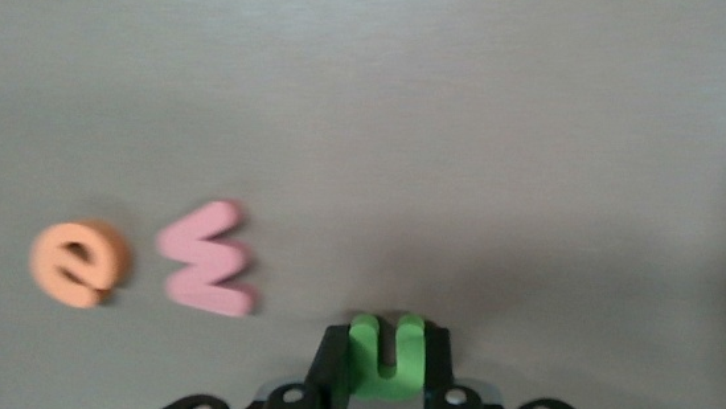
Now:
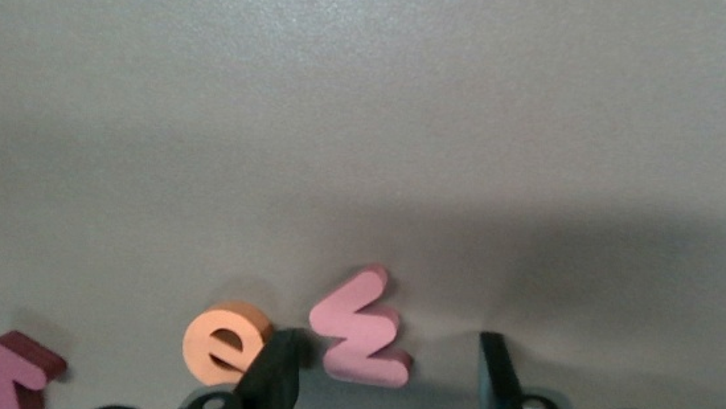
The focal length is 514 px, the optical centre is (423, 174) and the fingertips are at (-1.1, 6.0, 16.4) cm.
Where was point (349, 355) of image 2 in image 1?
[190, 280]
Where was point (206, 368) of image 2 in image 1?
[54, 280]
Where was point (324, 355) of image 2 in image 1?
[166, 277]
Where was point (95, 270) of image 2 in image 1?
out of view
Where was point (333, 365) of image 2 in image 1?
[174, 288]
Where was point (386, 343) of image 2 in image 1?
[231, 273]
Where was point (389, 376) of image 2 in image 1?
[228, 305]
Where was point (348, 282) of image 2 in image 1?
[200, 211]
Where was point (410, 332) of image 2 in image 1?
[259, 267]
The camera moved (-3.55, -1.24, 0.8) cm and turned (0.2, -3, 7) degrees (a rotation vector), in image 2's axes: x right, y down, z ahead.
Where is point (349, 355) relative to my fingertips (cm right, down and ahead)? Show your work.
Match in image 1: (190, 280)
Lens distortion: small
Without the rotation = (190, 280) rotated by (-0.2, 3, -7) degrees = (236, 305)
Parallax in x = 236 - 349 = -113 px
Pixels from centre = 236 - 423 = -187 px
Depth = (focal length * move right - pixels from centre * move ahead) / parallax = (514 * (-3.55) - (-187) * 0.8) / (-113) = (-1824.7 - (-149.6)) / (-113) = -1675.1 / (-113) = 14.8 cm
Right of the camera = (x - centre x) * depth / focal length = (349 - 423) * 14.8 / 514 = -2.1 cm
Down from the camera = (y - centre y) * depth / focal length = (355 - 174) * 14.8 / 514 = 5.2 cm
From the fingertips = (right, down, depth) - fingertips = (-2.1, 5.2, 14.8) - (-1.1, 6.0, 16.4) = (-1.0, -0.8, -1.6) cm
Would the fingertips close on that exact spot? yes
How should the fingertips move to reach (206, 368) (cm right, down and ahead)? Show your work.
Match in image 1: (54, 280)
Lens distortion: small
Without the rotation = (54, 280) rotated by (-0.2, 3, -7) degrees = (108, 319)
Parallax in x = 108 - 206 = -98 px
Pixels from centre = 108 - 423 = -315 px
Depth = (focal length * move right - pixels from centre * move ahead) / parallax = (514 * (-3.55) - (-315) * 0.8) / (-98) = (-1824.7 - (-252)) / (-98) = -1572.7 / (-98) = 16.0 cm
Right of the camera = (x - centre x) * depth / focal length = (206 - 423) * 16.0 / 514 = -6.8 cm
Down from the camera = (y - centre y) * depth / focal length = (368 - 174) * 16.0 / 514 = 6.0 cm
From the fingertips = (right, down, depth) - fingertips = (-6.8, 6.0, 16.0) - (-1.1, 6.0, 16.4) = (-5.7, 0.0, -0.4) cm
Would the fingertips close on that exact spot? no
